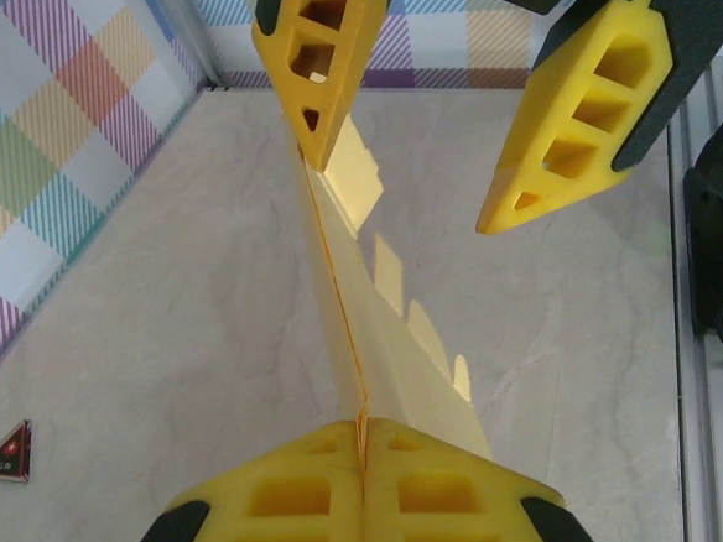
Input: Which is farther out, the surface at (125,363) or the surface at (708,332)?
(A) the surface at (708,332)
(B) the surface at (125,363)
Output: B
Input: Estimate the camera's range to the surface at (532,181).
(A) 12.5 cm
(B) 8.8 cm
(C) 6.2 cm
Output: A
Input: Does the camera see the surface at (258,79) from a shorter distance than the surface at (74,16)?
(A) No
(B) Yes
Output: A
